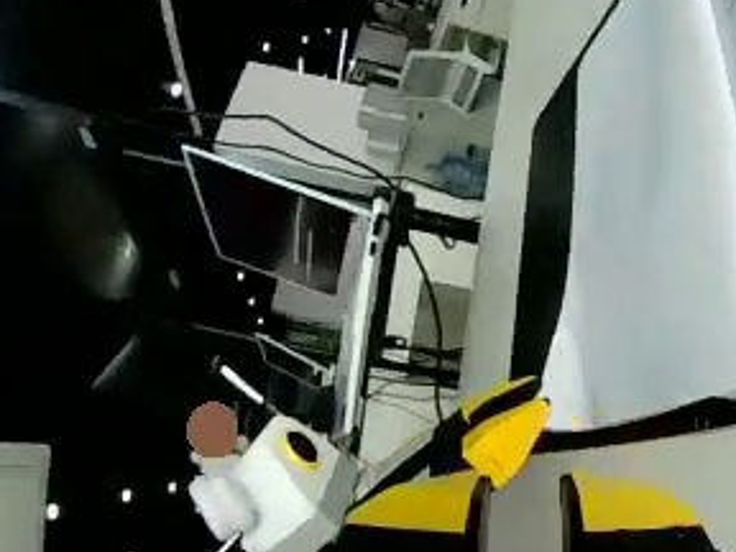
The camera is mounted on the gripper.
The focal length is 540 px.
Q: How far does pixel 422,111 lie from the point of view of this shot (feet)? Reply in plain English.
A: It's roughly 11.8ft from the lens.
Q: How far does pixel 445,88 lie from the point of view of this shot (feet)? Reply in plain English.
A: It's roughly 10.8ft from the lens.
Q: How far does pixel 435,103 lie from the point of view of this shot (feet)? Reply in plain English.
A: It's roughly 11.3ft from the lens.
Q: How far does pixel 558,374 lie from the point of view of this shot (feet)? Reply in plain English.
A: It's roughly 1.0ft from the lens.
